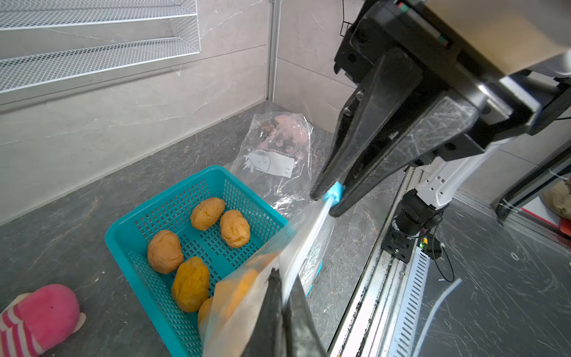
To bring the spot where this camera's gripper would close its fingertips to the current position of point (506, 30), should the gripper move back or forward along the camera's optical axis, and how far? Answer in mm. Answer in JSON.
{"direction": "back", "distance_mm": 24}

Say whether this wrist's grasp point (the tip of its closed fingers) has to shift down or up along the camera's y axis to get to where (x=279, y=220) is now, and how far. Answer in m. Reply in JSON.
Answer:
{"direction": "down", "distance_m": 0.051}

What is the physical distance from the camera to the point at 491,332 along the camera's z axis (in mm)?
431

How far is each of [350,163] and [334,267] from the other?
451mm

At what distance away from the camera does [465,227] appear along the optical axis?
614 mm

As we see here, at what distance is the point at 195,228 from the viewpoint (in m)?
0.48

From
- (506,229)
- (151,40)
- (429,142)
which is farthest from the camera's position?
(506,229)

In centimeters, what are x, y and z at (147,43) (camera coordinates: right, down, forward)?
(-35.8, -31.0, 52.0)

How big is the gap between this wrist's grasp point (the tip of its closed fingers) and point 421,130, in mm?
95

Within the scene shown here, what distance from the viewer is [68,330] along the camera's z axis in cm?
34.4

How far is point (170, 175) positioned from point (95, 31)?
35.8 centimetres

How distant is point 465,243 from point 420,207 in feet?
0.81

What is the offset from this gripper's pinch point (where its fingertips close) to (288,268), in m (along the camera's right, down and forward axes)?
(0.002, -0.011, -0.008)

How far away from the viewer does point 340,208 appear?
0.389 ft

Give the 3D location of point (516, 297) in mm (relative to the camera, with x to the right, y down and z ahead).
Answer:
(562, 290, 486)

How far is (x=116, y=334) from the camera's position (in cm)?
35.9

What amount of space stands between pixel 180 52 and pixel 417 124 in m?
0.61

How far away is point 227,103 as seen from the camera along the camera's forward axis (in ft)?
2.82

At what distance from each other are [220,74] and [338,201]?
801mm

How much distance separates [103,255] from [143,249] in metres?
0.10

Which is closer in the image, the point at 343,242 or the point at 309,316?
the point at 309,316

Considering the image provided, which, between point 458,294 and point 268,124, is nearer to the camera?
point 458,294

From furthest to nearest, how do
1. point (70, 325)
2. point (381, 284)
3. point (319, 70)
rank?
point (319, 70)
point (381, 284)
point (70, 325)

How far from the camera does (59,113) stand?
0.47m

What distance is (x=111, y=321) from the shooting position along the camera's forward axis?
369mm

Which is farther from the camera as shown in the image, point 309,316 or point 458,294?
point 458,294

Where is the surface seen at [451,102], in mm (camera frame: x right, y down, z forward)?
(75, -29, 90)
